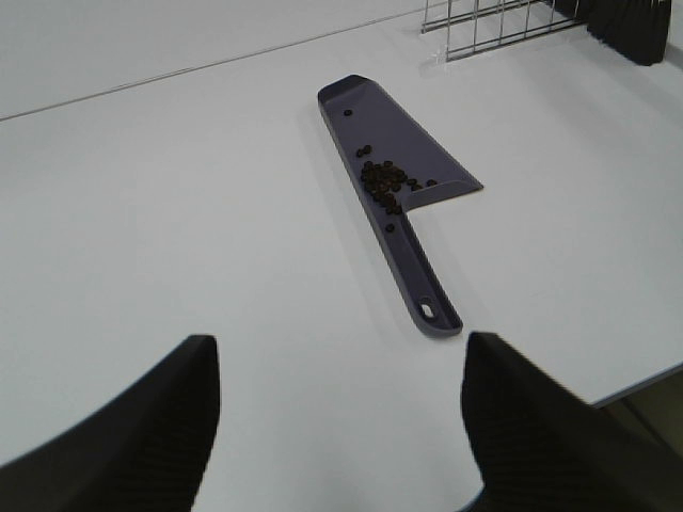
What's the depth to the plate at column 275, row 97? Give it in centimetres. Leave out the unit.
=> Not in the image.
At which pixel can you see the white table, and how far away, in centimetres?
=> column 160, row 213, 52.2cm
